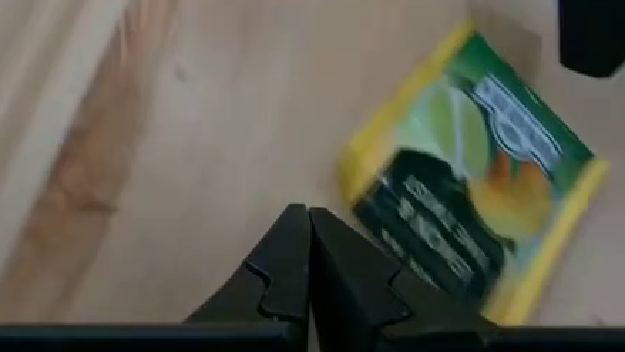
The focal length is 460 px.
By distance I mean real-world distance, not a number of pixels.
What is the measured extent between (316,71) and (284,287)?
2.65 inches

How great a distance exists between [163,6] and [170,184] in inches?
1.74

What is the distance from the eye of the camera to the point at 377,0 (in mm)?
131

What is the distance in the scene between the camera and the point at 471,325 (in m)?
0.06

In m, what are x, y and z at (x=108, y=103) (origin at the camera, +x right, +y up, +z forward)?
(-0.046, 0.016, 0.099)

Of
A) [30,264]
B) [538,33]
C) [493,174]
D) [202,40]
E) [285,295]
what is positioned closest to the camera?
[285,295]

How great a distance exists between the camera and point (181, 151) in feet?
0.34

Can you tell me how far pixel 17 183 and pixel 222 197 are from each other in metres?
0.04

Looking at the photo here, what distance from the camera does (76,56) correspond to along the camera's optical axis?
98 mm

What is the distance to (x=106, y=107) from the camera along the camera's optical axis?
9.8 cm

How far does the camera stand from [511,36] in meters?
0.15

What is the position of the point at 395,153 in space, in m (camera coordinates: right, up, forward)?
(0.021, 0.006, 0.120)

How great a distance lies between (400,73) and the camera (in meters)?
0.13

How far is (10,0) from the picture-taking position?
0.311 ft

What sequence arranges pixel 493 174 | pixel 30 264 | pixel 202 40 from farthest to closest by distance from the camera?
1. pixel 493 174
2. pixel 202 40
3. pixel 30 264

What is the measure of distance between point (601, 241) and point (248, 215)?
10.7cm

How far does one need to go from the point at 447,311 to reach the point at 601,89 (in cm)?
12.8

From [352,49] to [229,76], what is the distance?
0.116 ft

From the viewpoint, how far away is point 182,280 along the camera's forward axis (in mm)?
96

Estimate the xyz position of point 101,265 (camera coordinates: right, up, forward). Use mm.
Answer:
(-43, -18, 91)

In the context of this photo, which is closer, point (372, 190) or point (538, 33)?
point (372, 190)

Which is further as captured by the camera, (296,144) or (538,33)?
(538,33)

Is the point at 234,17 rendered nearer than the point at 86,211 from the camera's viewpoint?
No
